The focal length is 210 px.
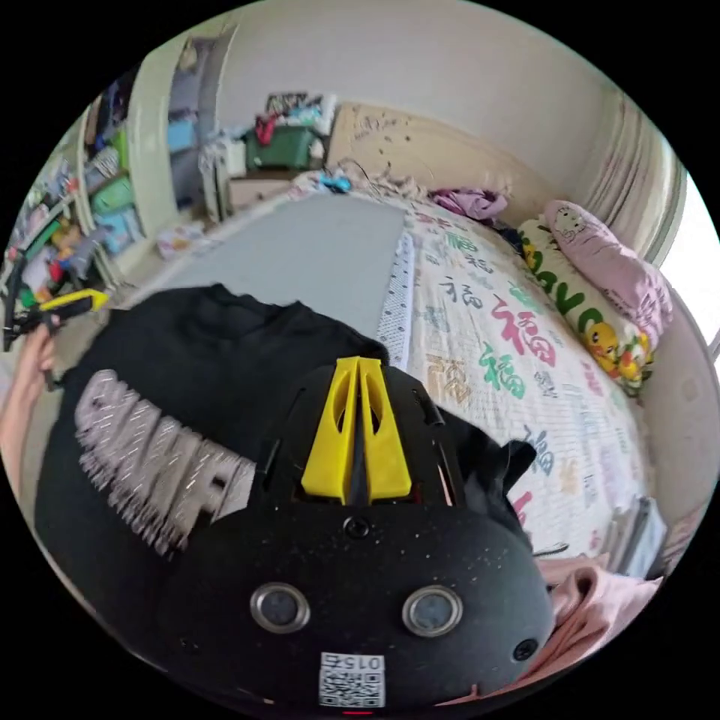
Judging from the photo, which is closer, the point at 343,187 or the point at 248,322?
the point at 248,322

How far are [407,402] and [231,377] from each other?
25.3cm

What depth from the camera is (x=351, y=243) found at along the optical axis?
53.8cm

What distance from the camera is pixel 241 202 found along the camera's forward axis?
1.147 m

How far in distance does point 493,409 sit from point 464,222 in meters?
1.265

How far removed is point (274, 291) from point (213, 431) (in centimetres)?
27.7

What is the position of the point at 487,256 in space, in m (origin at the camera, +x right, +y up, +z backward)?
(0.547, 0.467, -0.733)

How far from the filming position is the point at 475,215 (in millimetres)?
1127

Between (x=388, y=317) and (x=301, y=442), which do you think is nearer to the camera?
(x=301, y=442)

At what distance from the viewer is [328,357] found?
0.285 meters

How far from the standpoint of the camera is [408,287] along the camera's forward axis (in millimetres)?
451

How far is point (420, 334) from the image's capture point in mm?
372

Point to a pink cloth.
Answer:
(592,600)

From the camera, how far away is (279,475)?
0.061 m

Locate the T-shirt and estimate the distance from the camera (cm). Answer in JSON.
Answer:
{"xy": [194, 352], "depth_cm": 26.1}

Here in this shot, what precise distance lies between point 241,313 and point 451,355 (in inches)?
14.31

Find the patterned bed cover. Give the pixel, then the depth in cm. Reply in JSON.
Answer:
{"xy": [511, 352], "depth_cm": 39.3}

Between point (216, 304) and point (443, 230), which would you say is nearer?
point (216, 304)

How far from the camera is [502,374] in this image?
35.0 centimetres

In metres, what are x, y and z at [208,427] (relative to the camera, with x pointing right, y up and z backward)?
(-0.181, -0.074, -0.211)
